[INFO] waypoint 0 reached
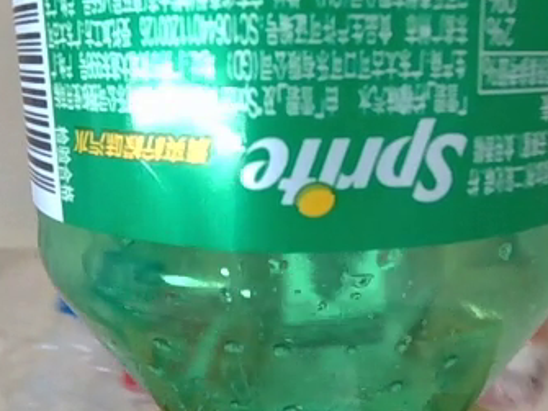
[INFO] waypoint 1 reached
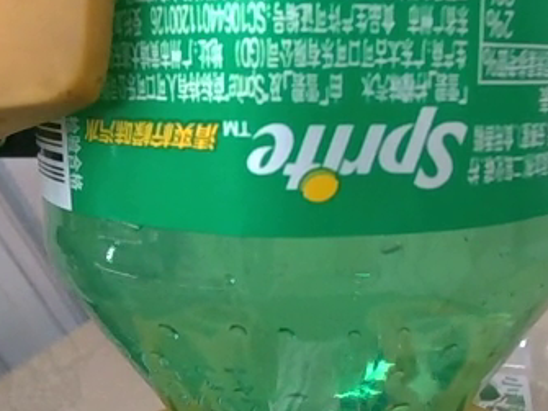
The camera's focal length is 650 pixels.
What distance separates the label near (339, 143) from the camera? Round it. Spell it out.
five centimetres
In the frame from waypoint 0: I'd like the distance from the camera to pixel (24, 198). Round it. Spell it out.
forty-four centimetres
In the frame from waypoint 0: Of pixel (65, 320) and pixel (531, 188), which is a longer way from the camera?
pixel (65, 320)
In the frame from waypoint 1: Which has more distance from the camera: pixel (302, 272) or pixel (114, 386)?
pixel (114, 386)
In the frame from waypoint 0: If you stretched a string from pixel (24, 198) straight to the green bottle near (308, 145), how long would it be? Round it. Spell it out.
forty-three centimetres
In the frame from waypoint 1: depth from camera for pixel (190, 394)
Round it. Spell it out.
six centimetres
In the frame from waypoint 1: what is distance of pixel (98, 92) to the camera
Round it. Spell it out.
five centimetres
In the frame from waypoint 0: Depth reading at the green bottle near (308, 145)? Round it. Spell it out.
five centimetres
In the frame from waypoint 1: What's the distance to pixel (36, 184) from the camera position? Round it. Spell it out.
seventy-four centimetres
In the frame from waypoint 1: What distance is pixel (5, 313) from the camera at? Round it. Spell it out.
seventy-six centimetres
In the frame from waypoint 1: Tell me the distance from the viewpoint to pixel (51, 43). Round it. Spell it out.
five centimetres
